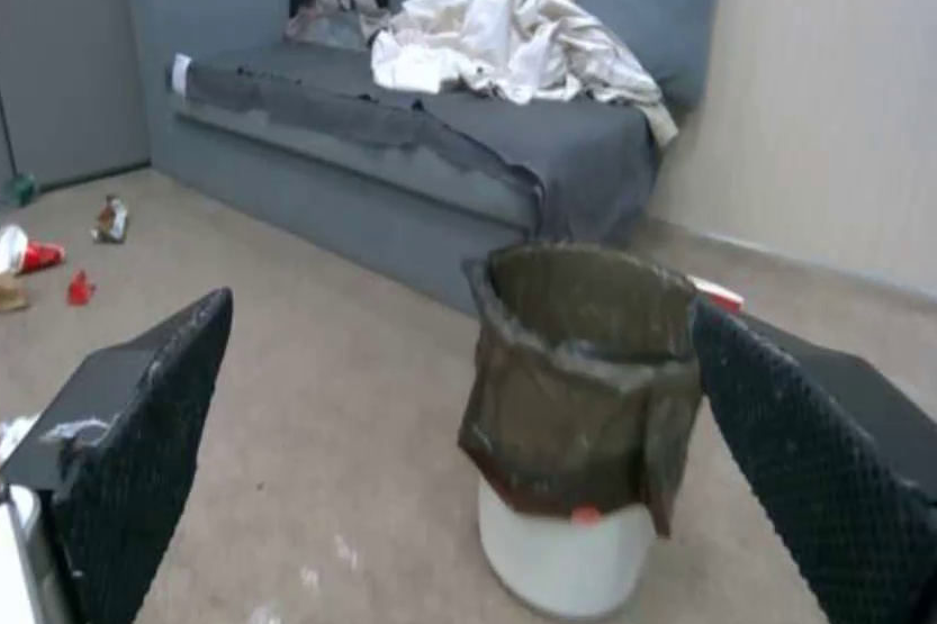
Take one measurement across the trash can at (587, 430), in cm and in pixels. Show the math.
Physical size ≈ 22.0 cm
Opposite edges: (462, 427), (690, 434)
Size in pixels = √((690 - 462)² + (434 - 427)²) = 228 px
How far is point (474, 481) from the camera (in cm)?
74.9
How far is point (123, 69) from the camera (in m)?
1.720
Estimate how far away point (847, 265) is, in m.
1.307
